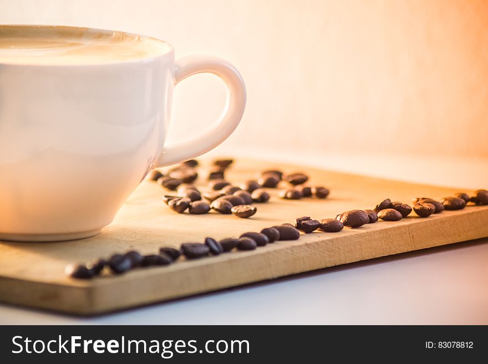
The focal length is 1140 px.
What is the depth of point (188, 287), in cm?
37.5
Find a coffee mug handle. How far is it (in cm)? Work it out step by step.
Position in the image: (218, 125)
Edge pixels: (189, 158), (224, 60)
Apparent size = sqrt((224 - 189)^2 + (158 - 60)^2) = 104 px
Real size: about 4.0 cm
Distance = focal length * real size / apparent size = 1140 * 4.0 / 104 = 43.8 cm
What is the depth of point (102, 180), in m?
0.398
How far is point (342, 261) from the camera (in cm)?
41.6
